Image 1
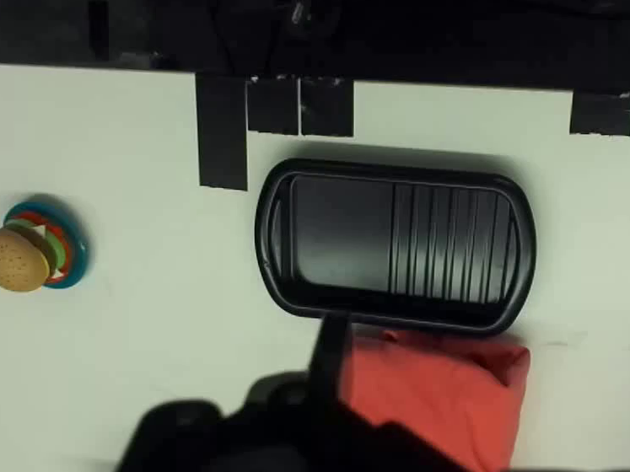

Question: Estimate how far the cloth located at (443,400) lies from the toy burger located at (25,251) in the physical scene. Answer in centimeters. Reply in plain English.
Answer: It's about 42.3 cm.

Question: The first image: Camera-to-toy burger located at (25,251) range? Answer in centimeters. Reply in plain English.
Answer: Close to 63.7 cm.

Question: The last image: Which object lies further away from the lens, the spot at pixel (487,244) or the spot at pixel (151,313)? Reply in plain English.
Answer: The spot at pixel (151,313).

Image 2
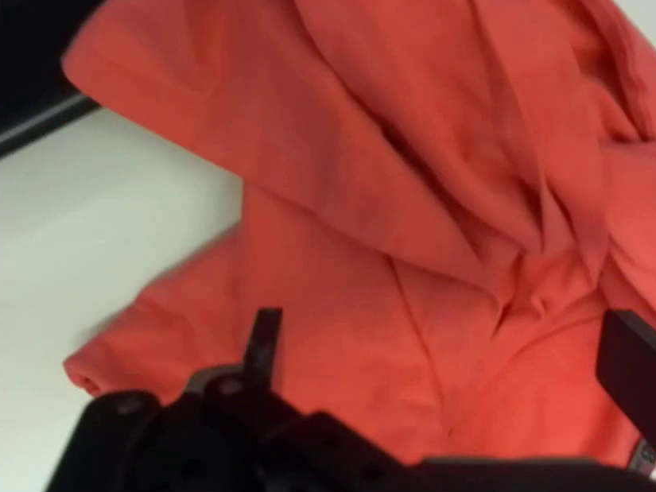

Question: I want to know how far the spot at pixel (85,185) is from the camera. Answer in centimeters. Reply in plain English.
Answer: About 28.1 cm.

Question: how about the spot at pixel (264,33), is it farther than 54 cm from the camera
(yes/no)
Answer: no

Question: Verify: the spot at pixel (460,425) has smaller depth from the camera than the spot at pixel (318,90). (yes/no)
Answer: no

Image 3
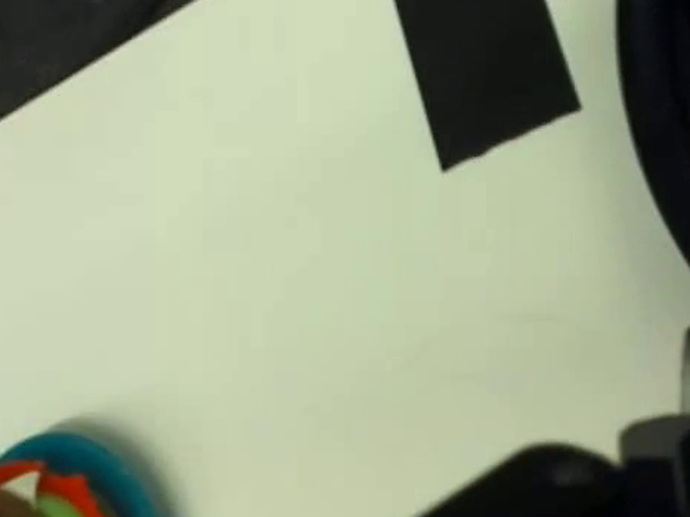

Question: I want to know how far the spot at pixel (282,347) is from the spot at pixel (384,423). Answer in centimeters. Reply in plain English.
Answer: Around 4.7 cm.

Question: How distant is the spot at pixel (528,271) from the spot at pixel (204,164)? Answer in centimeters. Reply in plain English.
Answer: Close to 13.3 cm.

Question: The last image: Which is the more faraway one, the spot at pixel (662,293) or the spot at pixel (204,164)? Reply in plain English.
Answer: The spot at pixel (204,164), it's more distant.

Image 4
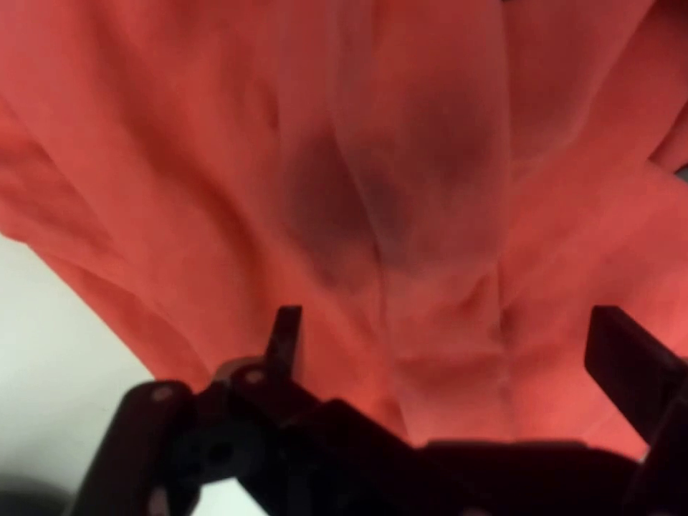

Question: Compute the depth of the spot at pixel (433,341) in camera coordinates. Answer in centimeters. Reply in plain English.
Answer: About 16.9 cm.

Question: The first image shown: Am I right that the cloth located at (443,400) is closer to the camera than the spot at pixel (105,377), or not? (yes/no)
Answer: yes

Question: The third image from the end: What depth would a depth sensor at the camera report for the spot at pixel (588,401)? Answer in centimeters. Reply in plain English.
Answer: 28.7 cm or so.

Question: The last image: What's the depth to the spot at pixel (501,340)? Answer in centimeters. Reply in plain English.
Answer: Its depth is about 17.4 cm.

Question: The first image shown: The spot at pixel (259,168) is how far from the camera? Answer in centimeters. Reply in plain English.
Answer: Maybe 60.3 cm.

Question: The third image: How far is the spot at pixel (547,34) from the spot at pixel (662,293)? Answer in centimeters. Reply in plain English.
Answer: About 8.9 cm.

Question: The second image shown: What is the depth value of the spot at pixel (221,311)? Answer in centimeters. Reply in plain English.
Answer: 27.1 cm from the camera.

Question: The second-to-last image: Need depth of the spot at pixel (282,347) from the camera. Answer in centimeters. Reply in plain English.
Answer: Estimated at 36.5 cm.

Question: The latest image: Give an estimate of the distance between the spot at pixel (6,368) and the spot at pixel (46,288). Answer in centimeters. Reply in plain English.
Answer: Estimated: 4.6 cm.

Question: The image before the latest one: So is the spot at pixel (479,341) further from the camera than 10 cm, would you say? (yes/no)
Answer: yes

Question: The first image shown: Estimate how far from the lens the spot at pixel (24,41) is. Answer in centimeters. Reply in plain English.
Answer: The camera is 159.1 cm from the spot at pixel (24,41).

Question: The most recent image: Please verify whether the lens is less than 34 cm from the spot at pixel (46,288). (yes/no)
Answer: yes

